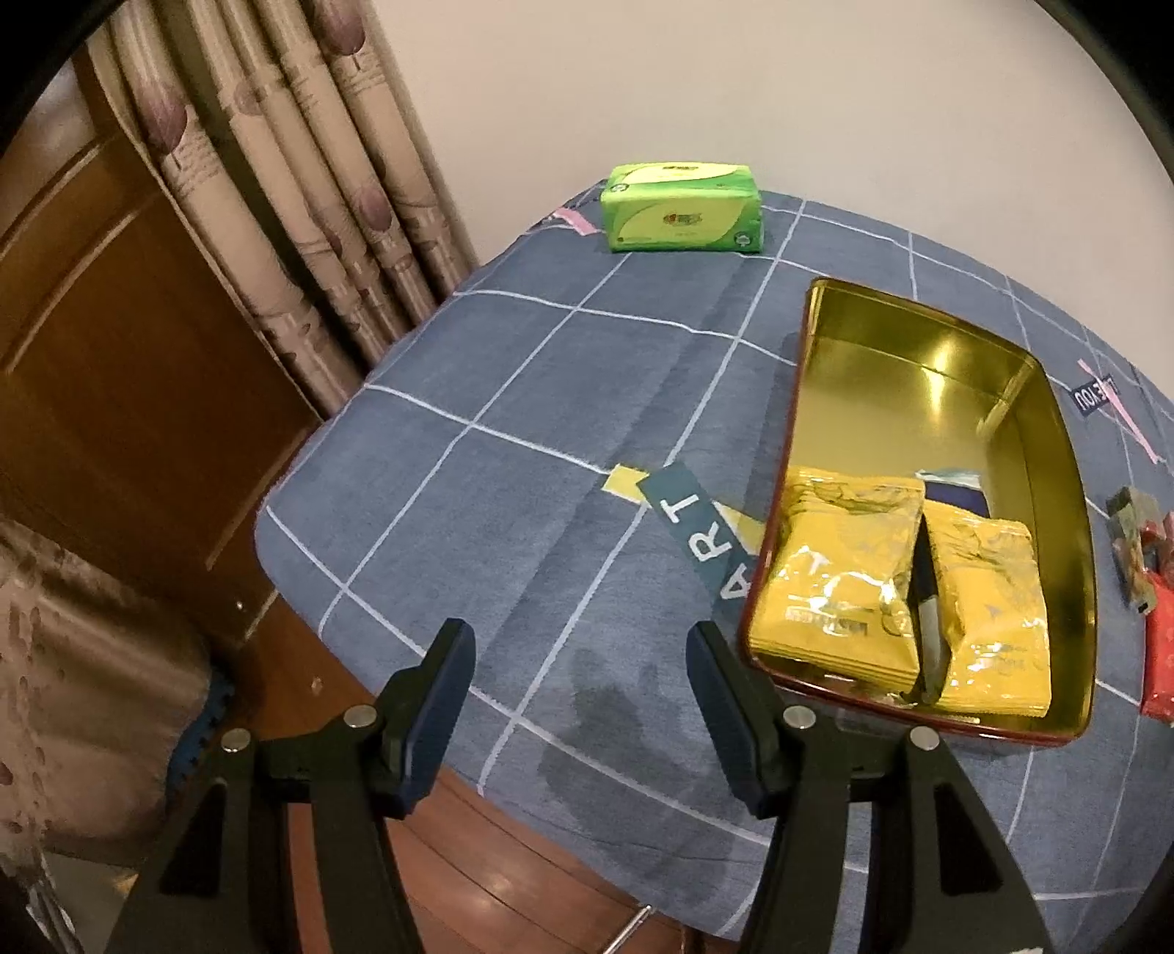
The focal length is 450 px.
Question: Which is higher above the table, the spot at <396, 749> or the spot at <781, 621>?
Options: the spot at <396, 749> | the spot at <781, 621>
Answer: the spot at <396, 749>

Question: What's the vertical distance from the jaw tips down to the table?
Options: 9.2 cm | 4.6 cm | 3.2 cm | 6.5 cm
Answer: 6.5 cm

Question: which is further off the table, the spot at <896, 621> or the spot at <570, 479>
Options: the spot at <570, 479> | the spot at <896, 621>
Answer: the spot at <896, 621>

